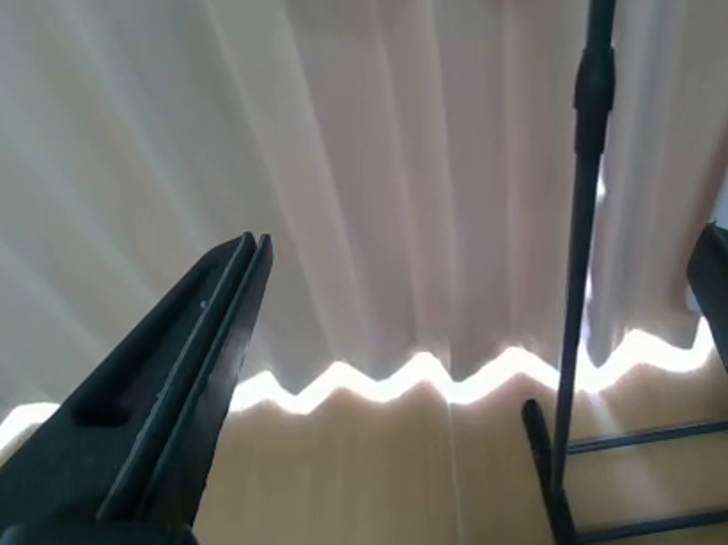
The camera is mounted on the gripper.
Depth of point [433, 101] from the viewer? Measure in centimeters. 77.9 cm
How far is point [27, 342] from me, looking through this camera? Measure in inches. 46.1 in
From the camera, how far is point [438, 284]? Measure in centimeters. 103.9 cm
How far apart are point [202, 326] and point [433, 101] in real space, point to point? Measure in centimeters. 73.2 cm
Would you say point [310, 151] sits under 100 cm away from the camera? yes
